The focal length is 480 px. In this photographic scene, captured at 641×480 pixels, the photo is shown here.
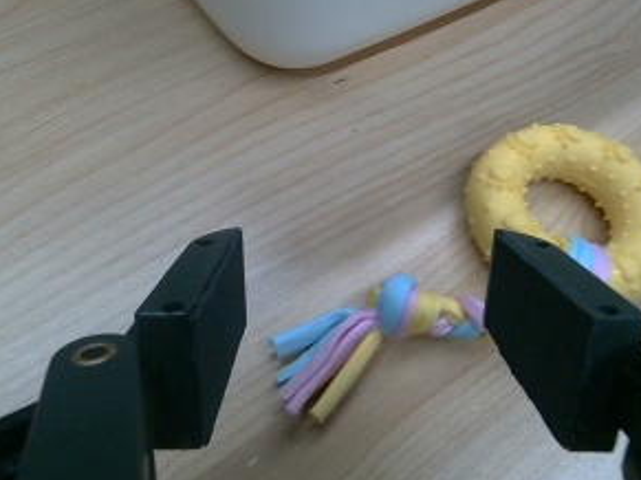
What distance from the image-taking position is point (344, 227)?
0.544ft

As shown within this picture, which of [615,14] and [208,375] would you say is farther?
[615,14]

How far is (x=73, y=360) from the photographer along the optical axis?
0.213 ft

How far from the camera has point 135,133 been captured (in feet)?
0.584

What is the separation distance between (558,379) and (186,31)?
19.5cm

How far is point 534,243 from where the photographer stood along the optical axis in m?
0.090

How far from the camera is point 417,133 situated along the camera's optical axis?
18.7 centimetres

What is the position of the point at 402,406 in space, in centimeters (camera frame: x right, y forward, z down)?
(2.4, 14.0, 4.9)

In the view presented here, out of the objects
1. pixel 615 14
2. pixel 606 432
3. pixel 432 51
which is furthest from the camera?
pixel 615 14

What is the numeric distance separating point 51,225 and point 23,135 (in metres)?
0.042

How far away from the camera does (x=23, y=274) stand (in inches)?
5.93

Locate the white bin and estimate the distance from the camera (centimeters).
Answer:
[340,7], 16.9 centimeters

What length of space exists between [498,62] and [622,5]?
0.084 meters

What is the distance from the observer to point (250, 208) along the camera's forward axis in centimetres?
16.7

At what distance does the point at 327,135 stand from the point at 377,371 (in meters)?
0.090

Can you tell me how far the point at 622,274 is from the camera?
0.478 ft

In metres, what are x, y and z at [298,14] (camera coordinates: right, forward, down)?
(-0.008, 0.165, -0.078)

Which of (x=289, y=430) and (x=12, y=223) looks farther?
(x=12, y=223)

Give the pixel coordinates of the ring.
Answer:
[578,199]
